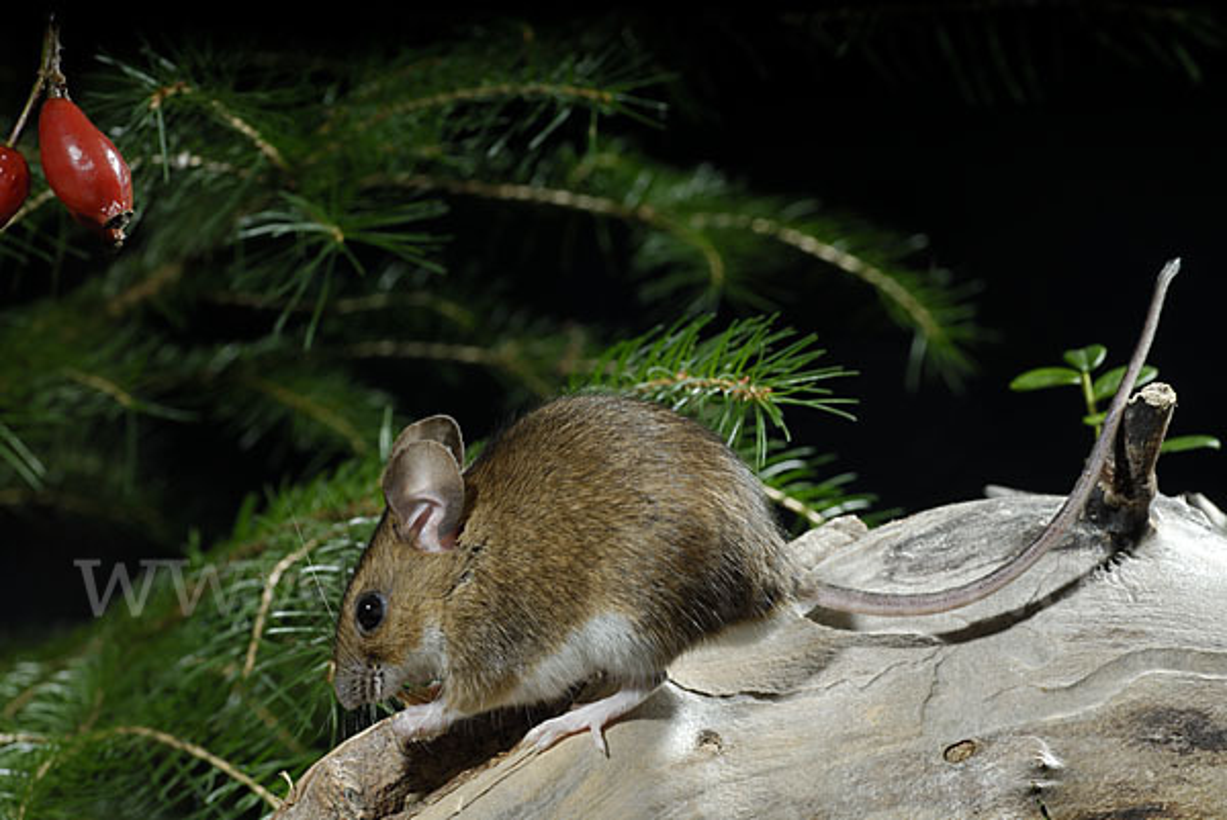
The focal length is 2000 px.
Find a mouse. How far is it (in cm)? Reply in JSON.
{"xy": [592, 561], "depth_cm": 32.0}
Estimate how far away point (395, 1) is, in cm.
46.1
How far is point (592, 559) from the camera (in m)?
0.320
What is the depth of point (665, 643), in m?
0.315
